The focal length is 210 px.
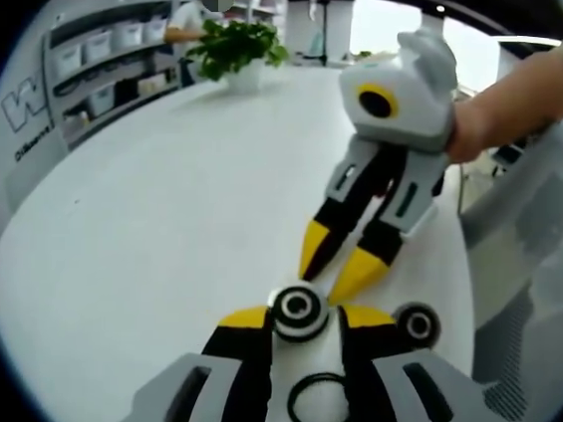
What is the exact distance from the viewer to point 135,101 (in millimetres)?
1471

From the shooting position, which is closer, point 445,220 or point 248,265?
point 248,265

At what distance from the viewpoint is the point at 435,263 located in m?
0.158

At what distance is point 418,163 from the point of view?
0.396 ft

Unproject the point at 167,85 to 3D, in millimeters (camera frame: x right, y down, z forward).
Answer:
(-1297, -1370, 1796)

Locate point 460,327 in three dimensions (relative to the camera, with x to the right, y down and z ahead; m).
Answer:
(0.146, 0.100, 0.107)

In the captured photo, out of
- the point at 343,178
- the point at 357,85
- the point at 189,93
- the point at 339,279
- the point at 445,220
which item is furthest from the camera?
the point at 189,93

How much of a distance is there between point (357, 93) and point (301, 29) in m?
5.107

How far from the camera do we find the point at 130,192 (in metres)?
0.265

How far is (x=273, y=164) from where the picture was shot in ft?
0.944

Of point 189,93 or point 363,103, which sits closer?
point 363,103

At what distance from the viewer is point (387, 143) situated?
14.3cm

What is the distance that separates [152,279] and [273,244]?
0.121 m

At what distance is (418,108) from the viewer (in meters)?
0.093

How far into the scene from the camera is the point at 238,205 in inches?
9.06

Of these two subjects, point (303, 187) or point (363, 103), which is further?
point (303, 187)

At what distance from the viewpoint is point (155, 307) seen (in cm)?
14.4

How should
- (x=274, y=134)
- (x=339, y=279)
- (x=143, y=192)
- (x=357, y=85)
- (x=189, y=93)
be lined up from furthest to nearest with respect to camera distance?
1. (x=189, y=93)
2. (x=274, y=134)
3. (x=143, y=192)
4. (x=339, y=279)
5. (x=357, y=85)

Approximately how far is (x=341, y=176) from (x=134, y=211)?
0.256 meters

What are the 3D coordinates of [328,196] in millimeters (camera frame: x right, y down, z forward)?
(37, -11, 164)

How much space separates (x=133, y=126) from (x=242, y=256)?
2.209ft

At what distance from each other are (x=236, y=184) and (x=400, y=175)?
0.189 m

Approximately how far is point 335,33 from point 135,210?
5.199 m
